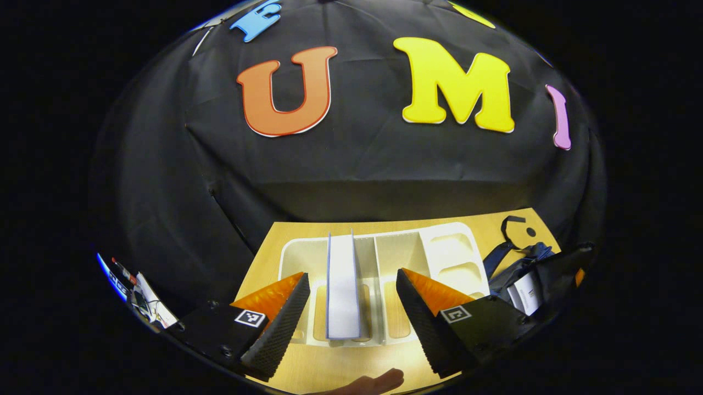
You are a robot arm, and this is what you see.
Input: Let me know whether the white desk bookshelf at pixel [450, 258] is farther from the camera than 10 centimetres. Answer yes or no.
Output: yes
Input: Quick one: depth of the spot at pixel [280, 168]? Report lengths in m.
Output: 0.474 metres or so.
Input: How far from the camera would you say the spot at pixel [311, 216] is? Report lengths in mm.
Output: About 595 millimetres from the camera.
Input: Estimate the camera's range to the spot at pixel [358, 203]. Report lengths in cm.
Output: The camera is 52.8 centimetres from the spot at pixel [358, 203].
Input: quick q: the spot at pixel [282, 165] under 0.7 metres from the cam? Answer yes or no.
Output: yes
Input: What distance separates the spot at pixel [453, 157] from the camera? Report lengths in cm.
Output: Around 40.7 centimetres.
